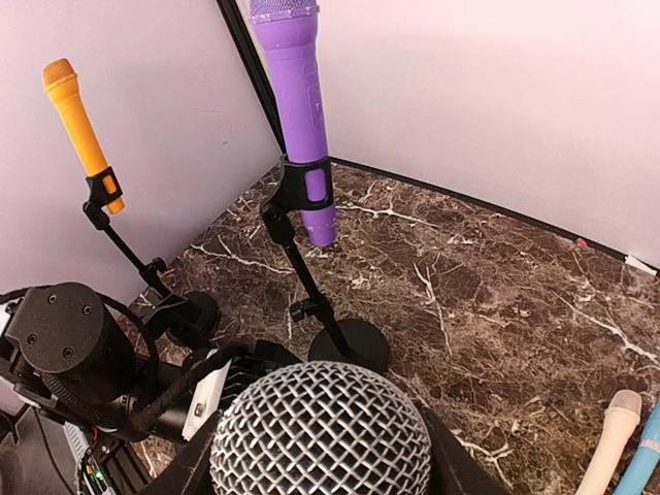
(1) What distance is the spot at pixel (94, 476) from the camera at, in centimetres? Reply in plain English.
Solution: The camera is separated from the spot at pixel (94, 476) by 43.1 centimetres.
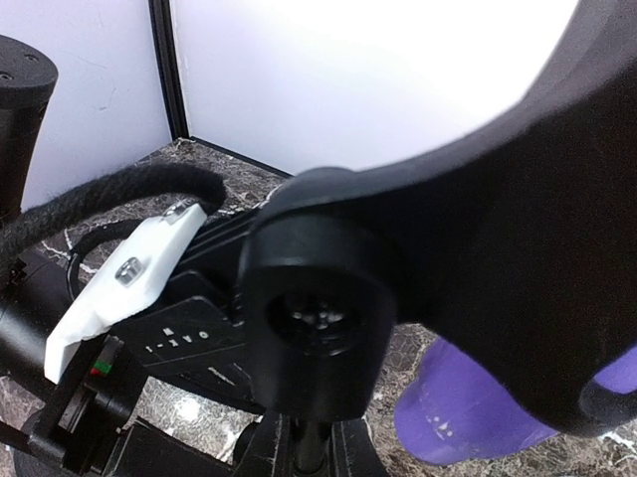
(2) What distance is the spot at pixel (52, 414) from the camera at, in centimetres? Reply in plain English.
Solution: The camera is separated from the spot at pixel (52, 414) by 7.7 centimetres.
